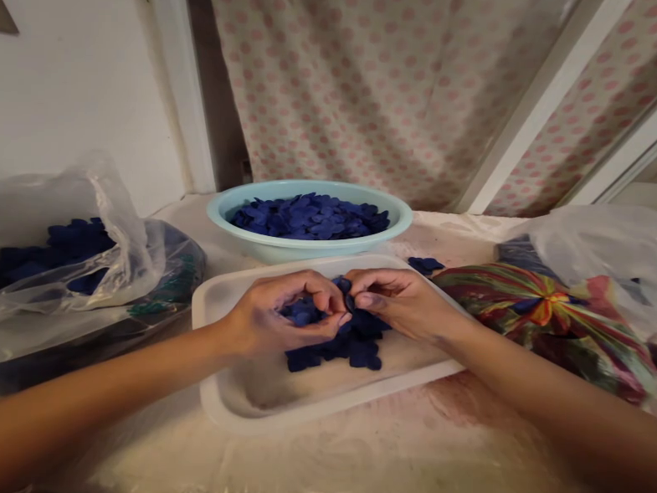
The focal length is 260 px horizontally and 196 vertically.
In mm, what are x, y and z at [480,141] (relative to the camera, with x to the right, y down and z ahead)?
(413, -383, 758)

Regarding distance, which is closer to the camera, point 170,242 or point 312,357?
point 312,357

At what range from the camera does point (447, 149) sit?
770 mm

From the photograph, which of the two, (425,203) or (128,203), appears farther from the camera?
(425,203)

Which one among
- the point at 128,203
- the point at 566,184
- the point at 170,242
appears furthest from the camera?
the point at 566,184

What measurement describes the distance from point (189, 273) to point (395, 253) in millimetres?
371

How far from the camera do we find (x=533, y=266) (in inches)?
17.90

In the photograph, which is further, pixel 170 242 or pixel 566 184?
pixel 566 184

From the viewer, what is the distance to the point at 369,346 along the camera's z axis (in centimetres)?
32.0

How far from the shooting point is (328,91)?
669 millimetres

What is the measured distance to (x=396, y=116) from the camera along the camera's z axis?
27.12 inches

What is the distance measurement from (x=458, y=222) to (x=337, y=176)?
384mm

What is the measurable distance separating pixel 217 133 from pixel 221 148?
61 millimetres

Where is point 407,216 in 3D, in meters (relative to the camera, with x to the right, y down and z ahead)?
(0.129, -0.065, 0.449)

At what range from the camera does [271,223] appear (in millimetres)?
455

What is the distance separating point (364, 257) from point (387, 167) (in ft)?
1.868

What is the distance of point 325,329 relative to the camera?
0.634 ft

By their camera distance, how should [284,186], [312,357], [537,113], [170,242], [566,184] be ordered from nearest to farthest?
[312,357] < [170,242] < [284,186] < [537,113] < [566,184]

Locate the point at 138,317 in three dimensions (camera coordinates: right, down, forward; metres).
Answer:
(-0.197, 0.098, 0.254)

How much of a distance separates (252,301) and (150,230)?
264mm

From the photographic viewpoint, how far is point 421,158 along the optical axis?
0.777 m

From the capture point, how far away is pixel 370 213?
1.795 ft

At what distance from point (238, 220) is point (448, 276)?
1.141 feet
